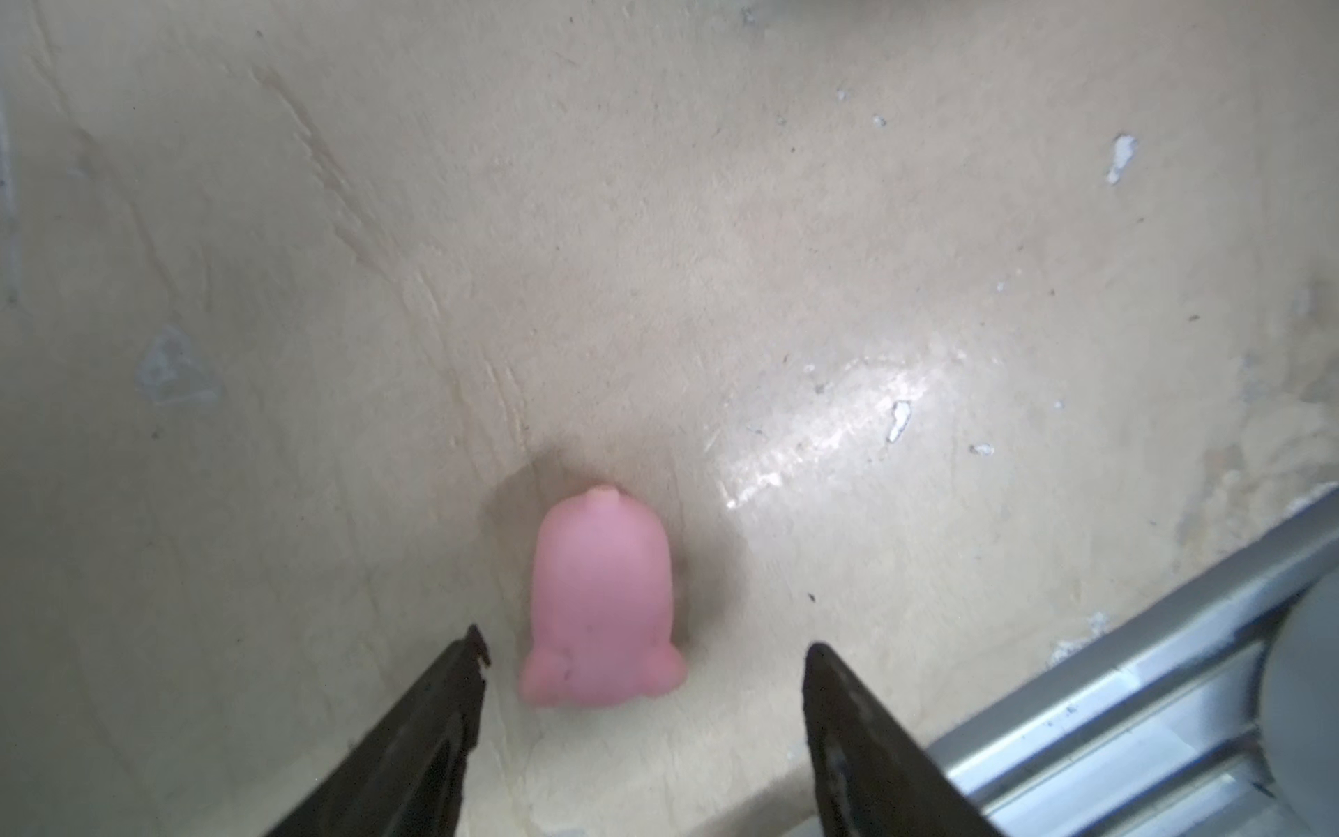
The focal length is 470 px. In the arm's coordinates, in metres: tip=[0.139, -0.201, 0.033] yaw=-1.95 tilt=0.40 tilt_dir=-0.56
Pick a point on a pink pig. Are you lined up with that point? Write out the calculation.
Pink pig: at (602, 658)
Going straight down, the gripper lands at: (638, 672)
Offset right in the picture ~ -0.008 m
Offset up in the picture ~ 0.003 m
Picture right, in the arm's axes = (cos(yaw), sin(yaw)) = (cos(-1.95), sin(-1.95)) = (-0.370, -0.929)
Picture up, in the arm's axes = (-sin(yaw), cos(yaw)) = (0.929, -0.370)
Move = offset right * picture right + offset up * picture up = -0.008 * (-0.370, -0.929) + 0.003 * (0.929, -0.370) = (0.006, 0.006) m
New position = tip + move = (0.139, -0.201) + (0.006, 0.006) = (0.145, -0.195) m
Distance to move = sqrt(0.006**2 + 0.006**2) = 0.008 m
Lined up (within 0.02 m)? 0.008 < 0.02, so yes
